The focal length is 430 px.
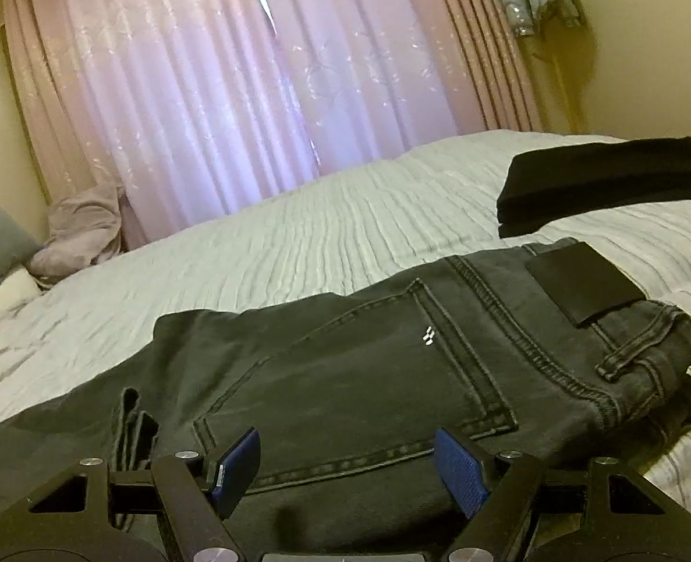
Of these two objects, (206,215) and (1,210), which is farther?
(206,215)

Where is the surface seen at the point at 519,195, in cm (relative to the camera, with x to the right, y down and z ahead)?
(22.5, -11.5, 53.1)

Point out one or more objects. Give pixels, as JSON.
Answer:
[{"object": "folded black garment", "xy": [617, 181]}, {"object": "bed", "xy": [286, 259]}, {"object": "jeans", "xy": [372, 368]}]

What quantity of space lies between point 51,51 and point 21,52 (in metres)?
0.255

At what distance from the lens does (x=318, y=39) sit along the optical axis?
1.983 meters

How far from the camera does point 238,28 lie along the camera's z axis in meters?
1.938

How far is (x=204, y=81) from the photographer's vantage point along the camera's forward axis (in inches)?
80.04

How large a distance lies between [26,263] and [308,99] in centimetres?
159.4

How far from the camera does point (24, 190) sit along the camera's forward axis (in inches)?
75.09

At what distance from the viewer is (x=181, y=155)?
7.075ft

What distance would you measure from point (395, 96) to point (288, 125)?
567mm

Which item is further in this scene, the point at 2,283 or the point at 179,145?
the point at 179,145

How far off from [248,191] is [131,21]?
1.219 metres

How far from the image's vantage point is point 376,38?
6.531 feet

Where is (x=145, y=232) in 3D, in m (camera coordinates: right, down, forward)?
(-1.119, -0.295, 2.268)

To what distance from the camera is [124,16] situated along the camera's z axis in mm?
1835

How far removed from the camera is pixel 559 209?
508 mm
